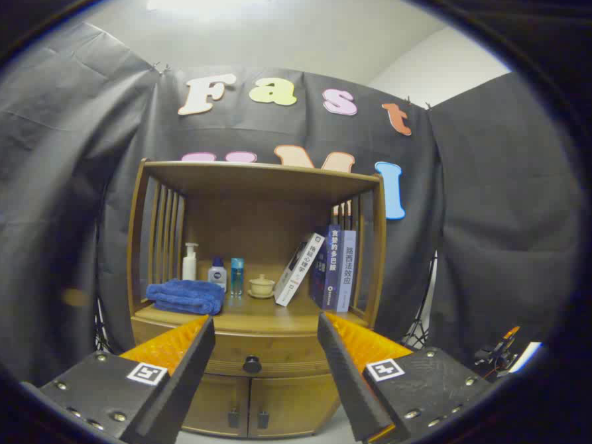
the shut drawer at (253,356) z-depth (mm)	359
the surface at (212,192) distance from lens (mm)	649
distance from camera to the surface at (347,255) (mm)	553
